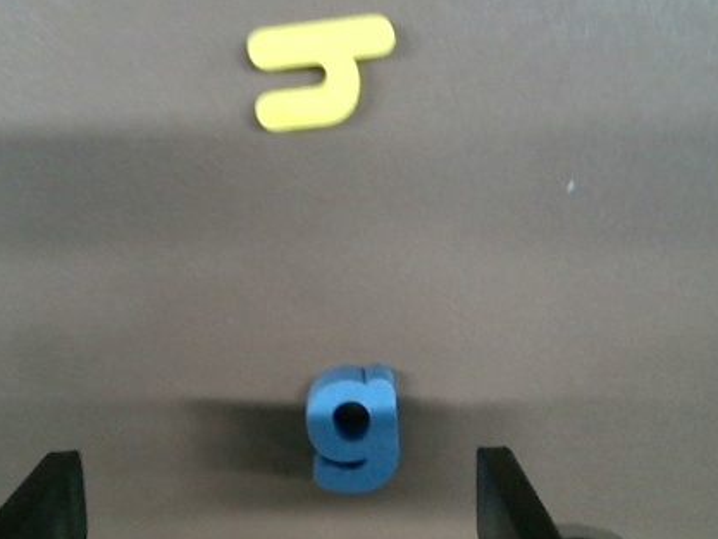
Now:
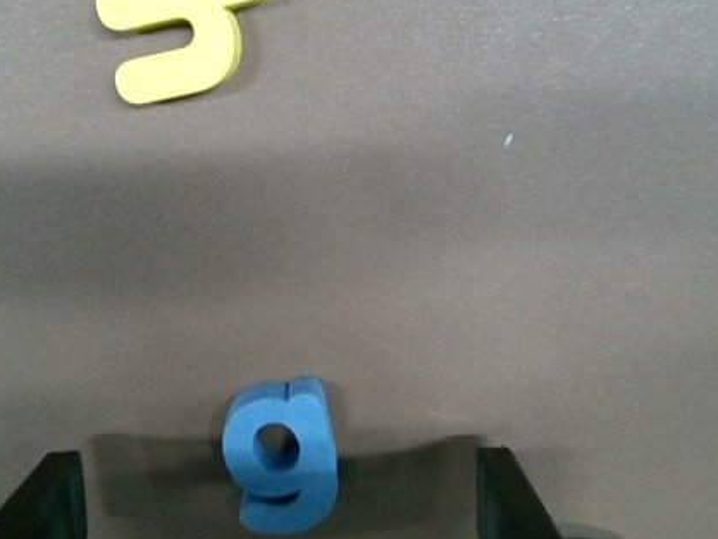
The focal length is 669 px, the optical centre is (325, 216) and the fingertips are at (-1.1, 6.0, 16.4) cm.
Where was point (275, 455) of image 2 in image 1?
[349, 426]
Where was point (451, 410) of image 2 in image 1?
[503, 394]
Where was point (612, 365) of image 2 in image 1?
[647, 359]
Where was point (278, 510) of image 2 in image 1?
[346, 473]
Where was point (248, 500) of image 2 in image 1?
[322, 461]
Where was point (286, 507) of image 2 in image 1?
[354, 471]
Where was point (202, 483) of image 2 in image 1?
[283, 440]
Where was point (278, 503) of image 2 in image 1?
[347, 467]
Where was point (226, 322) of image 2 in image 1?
[318, 315]
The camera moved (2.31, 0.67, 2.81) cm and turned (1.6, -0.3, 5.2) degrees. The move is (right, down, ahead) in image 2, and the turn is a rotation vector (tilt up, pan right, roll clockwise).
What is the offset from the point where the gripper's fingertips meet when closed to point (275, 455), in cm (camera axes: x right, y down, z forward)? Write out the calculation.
In image 1: (349, 426)
Lens distortion: small
Corrected for the turn = (349, 426) rotated by (-1.6, 0.3, -5.2) degrees = (373, 444)
Parallax in x = 373 - 275 = 98 px
Pixels from centre = 373 - 325 = 48 px
Depth = (focal length × move right - pixels from centre × move ahead) / parallax = (669 × 2.31 - 48 × 2.81) / 98 = (1545.39 - 134.88) / 98 = 1410.51 / 98 = 14.4 cm
Right of the camera = (x - centre x) × depth / focal length = (275 - 325) × 14.4 / 669 = -1.1 cm
Down from the camera = (y - centre y) × depth / focal length = (455 - 216) × 14.4 / 669 = 5.1 cm
From the fingertips = (right, down, depth) - fingertips = (-1.1, 5.1, 14.4) - (-1.1, 6.0, 16.4) = (0.0, -0.9, -2.0) cm
Between the fingers? yes
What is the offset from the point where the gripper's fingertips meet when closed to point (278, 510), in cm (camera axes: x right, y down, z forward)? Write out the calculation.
In image 1: (346, 473)
Lens distortion: small
Corrected for the turn = (346, 473) rotated by (-1.6, 0.3, -5.2) degrees = (374, 492)
Parallax in x = 374 - 278 = 96 px
Pixels from centre = 374 - 325 = 49 px
Depth = (focal length × move right - pixels from centre × move ahead) / parallax = (669 × 2.31 - 49 × 2.81) / 96 = (1545.39 - 137.69) / 96 = 1407.7 / 96 = 14.7 cm
Right of the camera = (x - centre x) × depth / focal length = (278 - 325) × 14.7 / 669 = -1.0 cm
Down from the camera = (y - centre y) × depth / focal length = (510 - 216) × 14.7 / 669 = 6.5 cm
From the fingertips = (right, down, depth) - fingertips = (-1.0, 6.5, 14.7) - (-1.1, 6.0, 16.4) = (0.1, 0.5, -1.7) cm
Between the fingers? yes
